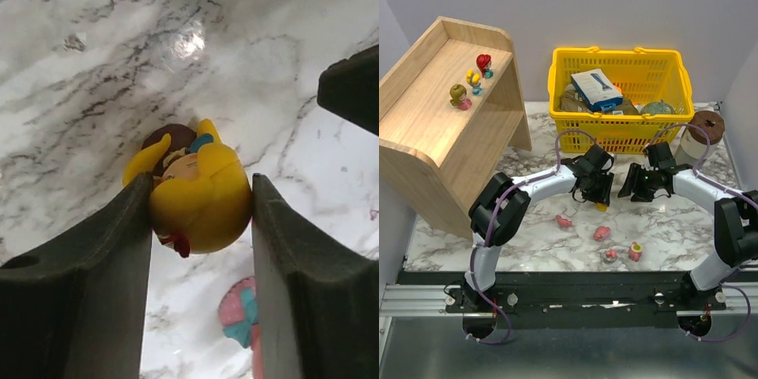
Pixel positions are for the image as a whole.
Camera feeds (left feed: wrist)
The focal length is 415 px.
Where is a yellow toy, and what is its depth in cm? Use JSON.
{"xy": [195, 194], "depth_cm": 12.2}
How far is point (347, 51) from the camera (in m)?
0.19
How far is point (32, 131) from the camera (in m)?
0.15
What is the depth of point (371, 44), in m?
0.19
